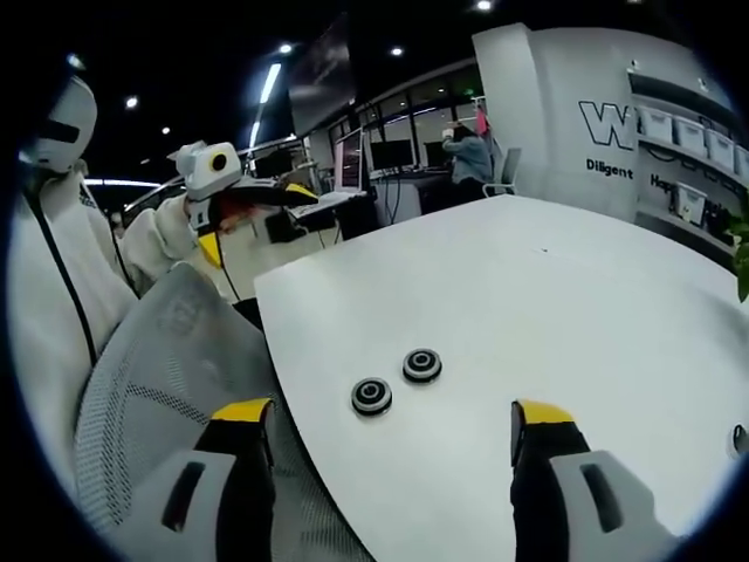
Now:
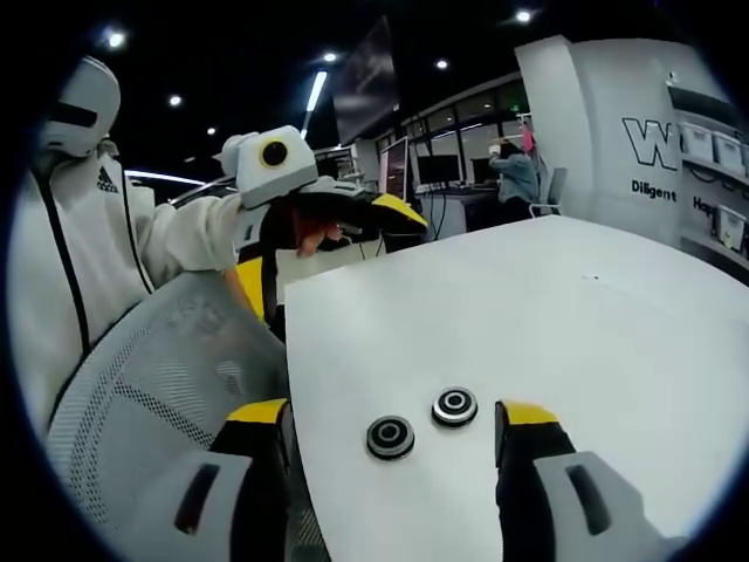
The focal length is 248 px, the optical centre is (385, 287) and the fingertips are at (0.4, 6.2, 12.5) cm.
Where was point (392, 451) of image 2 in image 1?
[374, 407]
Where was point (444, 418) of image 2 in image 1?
[413, 375]
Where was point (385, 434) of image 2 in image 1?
[367, 393]
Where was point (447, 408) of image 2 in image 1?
[415, 366]
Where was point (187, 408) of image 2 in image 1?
[191, 396]
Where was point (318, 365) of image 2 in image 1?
[297, 344]
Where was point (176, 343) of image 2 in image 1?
[171, 339]
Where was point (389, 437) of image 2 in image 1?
[370, 395]
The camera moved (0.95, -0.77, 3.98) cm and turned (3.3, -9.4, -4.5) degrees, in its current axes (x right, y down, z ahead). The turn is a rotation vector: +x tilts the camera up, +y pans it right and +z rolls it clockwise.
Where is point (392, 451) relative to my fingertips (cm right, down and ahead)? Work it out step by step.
Same point in image 1: (374, 407)
Lens distortion: too large to triangulate
Estimated depth ~ 17.1 cm
Right of the camera ~ 0.6 cm
Down from the camera ~ 13.5 cm
Offset = (right, down, depth) - fingertips = (0.6, 13.5, 17.1) - (0.4, 6.2, 12.5) = (0.2, 7.3, 4.6) cm
If I closed now, would that point be between the fingertips? no
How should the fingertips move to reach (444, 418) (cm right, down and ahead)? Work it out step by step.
Same point in image 1: (413, 375)
Lens distortion: too large to triangulate
Estimated depth ~ 19.4 cm
Right of the camera ~ 5.2 cm
Down from the camera ~ 11.6 cm
Offset = (right, down, depth) - fingertips = (5.2, 11.6, 19.4) - (0.4, 6.2, 12.5) = (4.8, 5.4, 6.9) cm
If I closed now, would that point be between the fingertips? no
